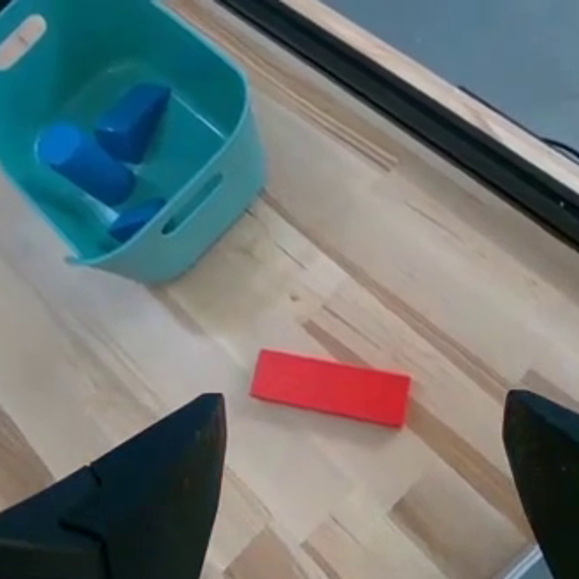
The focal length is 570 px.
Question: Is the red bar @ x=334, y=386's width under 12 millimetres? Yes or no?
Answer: no

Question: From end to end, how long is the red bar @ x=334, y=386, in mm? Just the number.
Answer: 91

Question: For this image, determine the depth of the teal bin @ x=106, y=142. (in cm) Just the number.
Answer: 40.4

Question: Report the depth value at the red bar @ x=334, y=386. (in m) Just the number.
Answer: 0.326

